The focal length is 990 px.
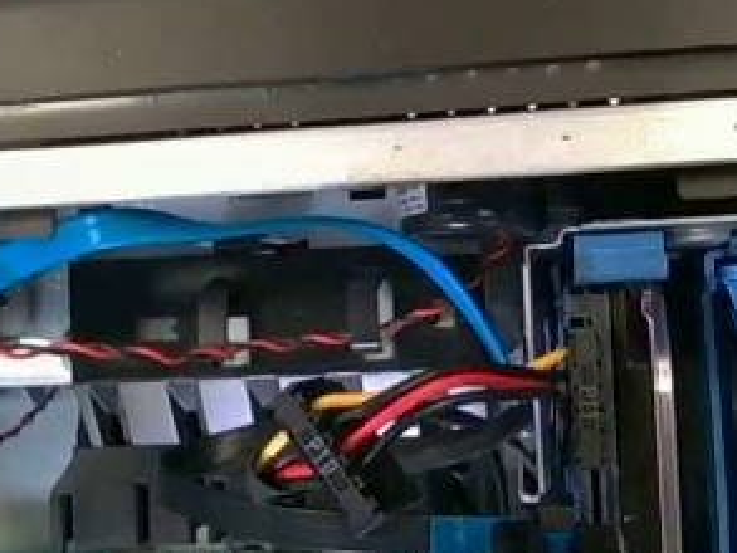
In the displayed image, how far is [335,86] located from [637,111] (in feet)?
0.169

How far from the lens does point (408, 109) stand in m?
0.170

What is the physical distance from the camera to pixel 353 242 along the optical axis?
0.238m

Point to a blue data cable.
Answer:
[139,227]

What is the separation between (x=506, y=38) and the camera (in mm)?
165

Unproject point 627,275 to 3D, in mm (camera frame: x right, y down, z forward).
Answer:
(46, 0, 171)

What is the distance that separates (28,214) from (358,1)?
0.242 ft

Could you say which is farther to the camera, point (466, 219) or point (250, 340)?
point (250, 340)

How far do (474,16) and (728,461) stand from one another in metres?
0.112

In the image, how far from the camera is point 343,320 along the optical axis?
0.238 m

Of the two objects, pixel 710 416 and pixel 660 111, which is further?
pixel 710 416

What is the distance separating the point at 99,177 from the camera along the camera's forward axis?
0.598ft

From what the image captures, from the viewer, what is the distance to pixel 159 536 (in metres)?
0.260

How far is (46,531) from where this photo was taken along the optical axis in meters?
0.362

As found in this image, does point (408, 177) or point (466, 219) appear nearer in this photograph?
point (408, 177)

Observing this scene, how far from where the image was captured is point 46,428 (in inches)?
14.23

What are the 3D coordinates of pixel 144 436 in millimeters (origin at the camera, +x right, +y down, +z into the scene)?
(-56, 41, 259)

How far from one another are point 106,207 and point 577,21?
0.092 metres
